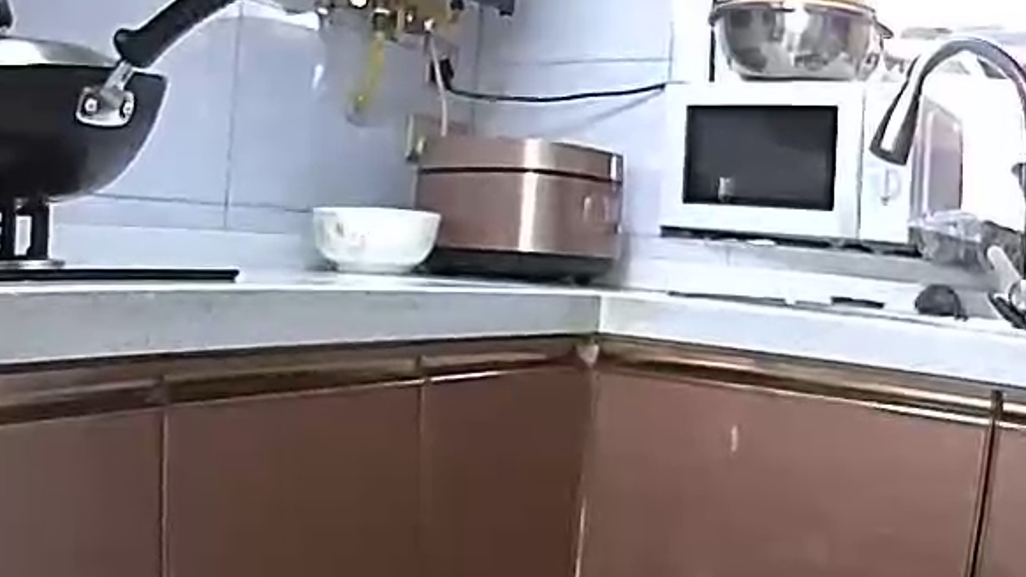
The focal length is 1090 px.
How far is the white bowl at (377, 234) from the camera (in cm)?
150.4
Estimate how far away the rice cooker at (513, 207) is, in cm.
165.9
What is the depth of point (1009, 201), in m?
1.371
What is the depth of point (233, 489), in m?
0.778
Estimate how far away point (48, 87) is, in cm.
76.0
